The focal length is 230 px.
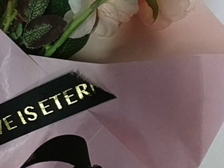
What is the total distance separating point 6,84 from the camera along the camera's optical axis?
127mm

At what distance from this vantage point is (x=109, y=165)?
0.132 meters

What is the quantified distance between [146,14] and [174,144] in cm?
9.9

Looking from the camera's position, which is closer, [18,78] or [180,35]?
[18,78]

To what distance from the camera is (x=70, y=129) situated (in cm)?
13.5

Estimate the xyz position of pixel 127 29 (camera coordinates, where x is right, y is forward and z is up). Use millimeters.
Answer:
(13, 178, 43)

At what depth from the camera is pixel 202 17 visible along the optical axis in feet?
0.604

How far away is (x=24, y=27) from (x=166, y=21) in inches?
4.09

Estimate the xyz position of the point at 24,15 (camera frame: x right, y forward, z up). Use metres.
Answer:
(-0.053, 0.125, 0.041)

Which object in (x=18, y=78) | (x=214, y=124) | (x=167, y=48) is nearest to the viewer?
(x=18, y=78)

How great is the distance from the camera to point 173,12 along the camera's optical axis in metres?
0.147

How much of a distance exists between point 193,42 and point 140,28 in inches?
1.77

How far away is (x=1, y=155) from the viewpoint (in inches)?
4.99

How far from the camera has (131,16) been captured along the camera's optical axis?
0.163m

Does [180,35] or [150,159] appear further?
[180,35]

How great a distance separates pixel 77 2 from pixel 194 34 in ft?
0.332

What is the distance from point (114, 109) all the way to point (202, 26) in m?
0.110

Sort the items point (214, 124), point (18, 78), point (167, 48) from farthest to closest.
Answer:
1. point (167, 48)
2. point (214, 124)
3. point (18, 78)

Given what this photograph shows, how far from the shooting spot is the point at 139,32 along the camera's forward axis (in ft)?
0.588

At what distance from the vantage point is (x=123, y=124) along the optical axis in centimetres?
13.6

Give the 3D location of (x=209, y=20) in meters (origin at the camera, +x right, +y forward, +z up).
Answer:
(0.088, 0.184, 0.054)

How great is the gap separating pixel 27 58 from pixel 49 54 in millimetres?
15

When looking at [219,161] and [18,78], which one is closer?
[18,78]
